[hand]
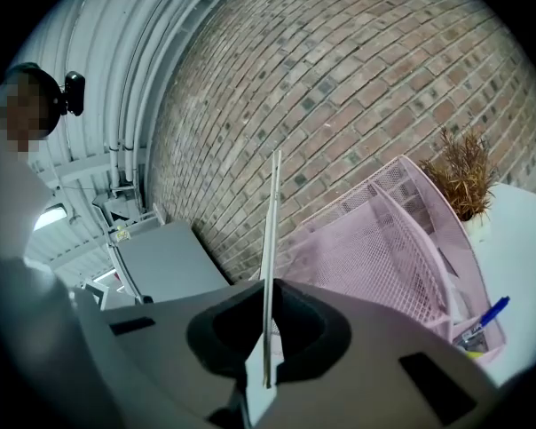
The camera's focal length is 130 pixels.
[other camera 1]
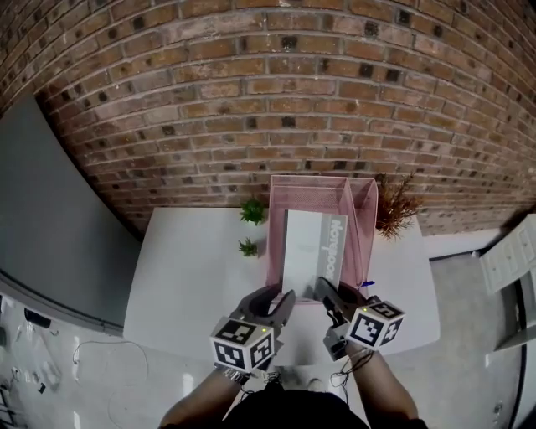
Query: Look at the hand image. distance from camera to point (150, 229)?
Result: 120.7 centimeters.
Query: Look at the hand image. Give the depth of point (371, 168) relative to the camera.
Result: 32.6 centimeters.
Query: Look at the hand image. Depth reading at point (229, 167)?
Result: 60.8 centimeters.
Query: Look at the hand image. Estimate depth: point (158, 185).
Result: 121.0 centimeters.
